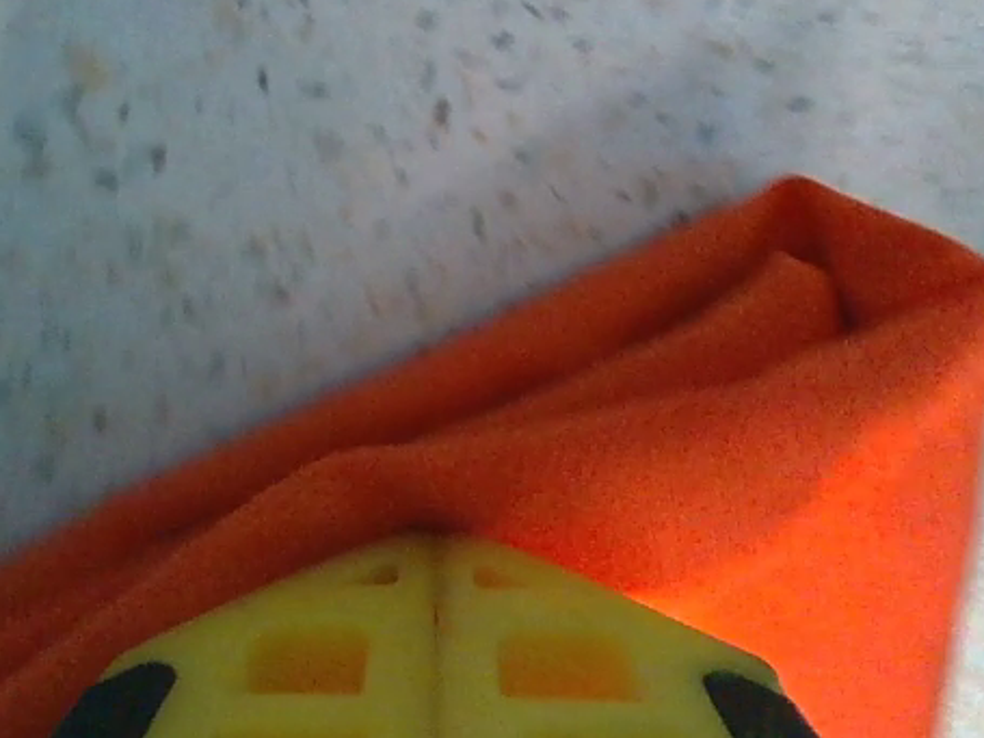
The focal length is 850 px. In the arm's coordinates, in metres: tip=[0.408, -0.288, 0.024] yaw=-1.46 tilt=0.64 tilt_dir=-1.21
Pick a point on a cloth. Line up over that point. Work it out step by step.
Cloth: pixel (734, 420)
Where the gripper would land: (380, 527)
Offset right in the picture ≈ 0.030 m
Offset up in the picture ≈ 0.017 m
Picture right, in the arm's axes = (cos(yaw), sin(yaw)) = (cos(-1.46), sin(-1.46)) = (0.111, -0.994)
Picture up, in the arm's axes = (-sin(yaw), cos(yaw)) = (0.994, 0.111)
Move = offset right × picture right + offset up × picture up = 0.030 × (0.111, -0.994) + 0.017 × (0.994, 0.111) = (0.020, -0.028) m
New position = tip + move = (0.408, -0.288) + (0.020, -0.028) = (0.428, -0.316) m
Length of the move = √(0.020² + (-0.028)²) = 0.034 m
Lined up before moving (within 0.02 m)? 0.034 ≥ 0.02, so no
